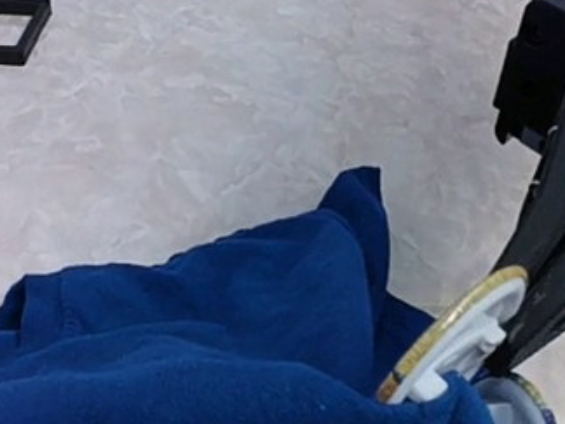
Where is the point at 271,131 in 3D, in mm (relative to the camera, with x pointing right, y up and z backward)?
(-7, 44, -338)

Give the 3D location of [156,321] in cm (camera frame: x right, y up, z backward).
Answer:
(-4.8, -4.1, -22.7)

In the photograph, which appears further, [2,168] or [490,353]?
[2,168]

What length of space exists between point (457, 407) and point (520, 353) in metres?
0.024

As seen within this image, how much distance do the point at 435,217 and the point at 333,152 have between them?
66 millimetres

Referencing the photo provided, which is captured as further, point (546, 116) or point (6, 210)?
point (6, 210)

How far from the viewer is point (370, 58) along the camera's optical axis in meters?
0.409

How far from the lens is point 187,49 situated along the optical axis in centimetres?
38.3

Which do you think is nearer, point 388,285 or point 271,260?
point 271,260

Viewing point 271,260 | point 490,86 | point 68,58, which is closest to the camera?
point 271,260

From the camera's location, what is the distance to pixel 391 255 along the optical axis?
0.285 meters

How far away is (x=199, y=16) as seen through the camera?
416 mm

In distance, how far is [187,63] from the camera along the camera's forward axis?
0.374 metres

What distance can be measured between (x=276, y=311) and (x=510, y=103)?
0.378 ft

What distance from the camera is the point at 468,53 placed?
438 millimetres

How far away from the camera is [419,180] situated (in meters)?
0.326

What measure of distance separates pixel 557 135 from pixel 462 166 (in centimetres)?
21.9

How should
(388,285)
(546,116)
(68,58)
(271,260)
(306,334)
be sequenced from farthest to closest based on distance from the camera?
1. (68,58)
2. (388,285)
3. (271,260)
4. (306,334)
5. (546,116)

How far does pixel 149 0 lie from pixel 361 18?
16.2 cm

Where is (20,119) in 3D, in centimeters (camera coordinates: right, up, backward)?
(-14.6, 4.8, -31.4)

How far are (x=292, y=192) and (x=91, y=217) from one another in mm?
99

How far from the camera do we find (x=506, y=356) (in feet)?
0.363

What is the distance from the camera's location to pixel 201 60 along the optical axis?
0.378 meters
